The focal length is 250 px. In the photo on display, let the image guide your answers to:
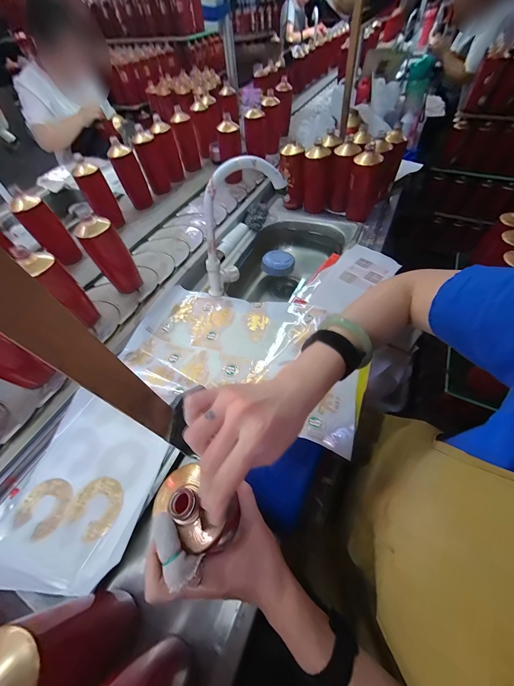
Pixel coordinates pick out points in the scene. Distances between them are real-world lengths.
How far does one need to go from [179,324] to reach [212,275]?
14.9 centimetres

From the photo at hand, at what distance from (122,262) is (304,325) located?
0.470 meters

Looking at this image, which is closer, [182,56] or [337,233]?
[337,233]

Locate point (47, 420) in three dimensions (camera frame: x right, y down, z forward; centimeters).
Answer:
(-40.7, 14.9, 48.3)

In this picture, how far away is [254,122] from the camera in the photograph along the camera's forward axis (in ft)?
3.170

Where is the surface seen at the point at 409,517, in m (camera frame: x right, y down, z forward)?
(0.141, 0.162, 0.231)

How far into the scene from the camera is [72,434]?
47.6cm

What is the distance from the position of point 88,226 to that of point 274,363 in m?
0.502

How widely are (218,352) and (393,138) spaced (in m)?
0.856

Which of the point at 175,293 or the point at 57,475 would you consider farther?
the point at 175,293

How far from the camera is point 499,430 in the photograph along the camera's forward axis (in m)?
0.202

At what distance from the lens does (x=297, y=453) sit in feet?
1.237

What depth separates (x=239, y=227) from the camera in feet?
2.688

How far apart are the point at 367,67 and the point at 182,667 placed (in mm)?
2073

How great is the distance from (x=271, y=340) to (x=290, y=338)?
0.044m

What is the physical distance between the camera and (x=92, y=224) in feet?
1.799

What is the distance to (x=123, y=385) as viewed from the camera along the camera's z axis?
0.865 feet

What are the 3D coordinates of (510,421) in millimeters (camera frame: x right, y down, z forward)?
(198, 61, 194)

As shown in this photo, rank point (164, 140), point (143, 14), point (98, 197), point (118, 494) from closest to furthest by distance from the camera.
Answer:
1. point (118, 494)
2. point (98, 197)
3. point (164, 140)
4. point (143, 14)

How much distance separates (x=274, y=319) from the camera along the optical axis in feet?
1.952

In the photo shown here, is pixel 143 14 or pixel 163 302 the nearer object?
pixel 163 302

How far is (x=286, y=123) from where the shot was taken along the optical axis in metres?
1.172

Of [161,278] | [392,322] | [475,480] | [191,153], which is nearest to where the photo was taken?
[475,480]
